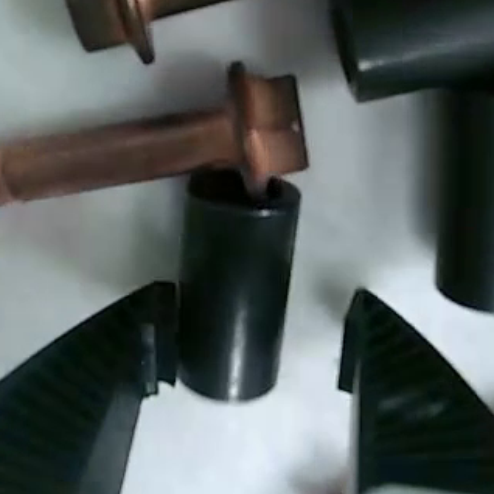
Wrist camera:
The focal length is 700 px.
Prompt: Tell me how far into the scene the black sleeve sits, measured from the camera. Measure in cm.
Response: 13.2

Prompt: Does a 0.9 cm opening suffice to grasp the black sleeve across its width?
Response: no

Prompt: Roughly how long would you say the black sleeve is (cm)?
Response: 4.4

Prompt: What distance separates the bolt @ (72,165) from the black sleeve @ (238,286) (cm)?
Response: 4.0

